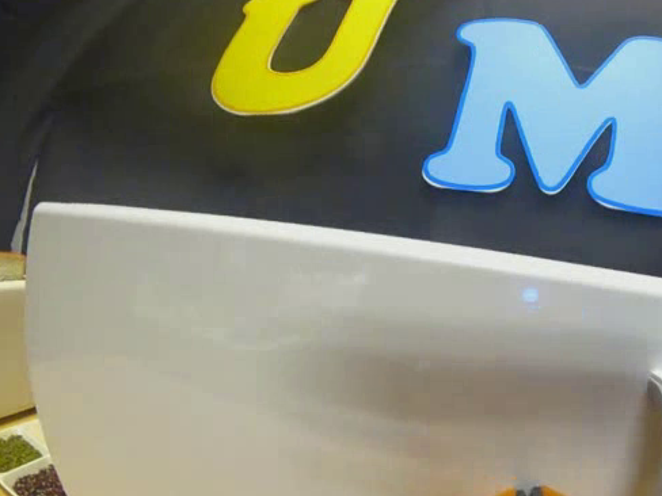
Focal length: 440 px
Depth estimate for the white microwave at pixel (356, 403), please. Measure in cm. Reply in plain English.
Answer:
The depth of the white microwave at pixel (356, 403) is 12.9 cm.
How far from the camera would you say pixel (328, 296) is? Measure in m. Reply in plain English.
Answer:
The camera sees pixel (328, 296) at a depth of 0.134 m.
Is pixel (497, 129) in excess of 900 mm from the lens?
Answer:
nope
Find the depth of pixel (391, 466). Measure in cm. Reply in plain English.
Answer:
In this image, the depth of pixel (391, 466) is roughly 12.5 cm.
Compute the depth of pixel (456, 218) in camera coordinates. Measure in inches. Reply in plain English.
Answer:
Pixel (456, 218) lies at roughly 19.1 in from the camera.
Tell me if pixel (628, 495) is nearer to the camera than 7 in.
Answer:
yep
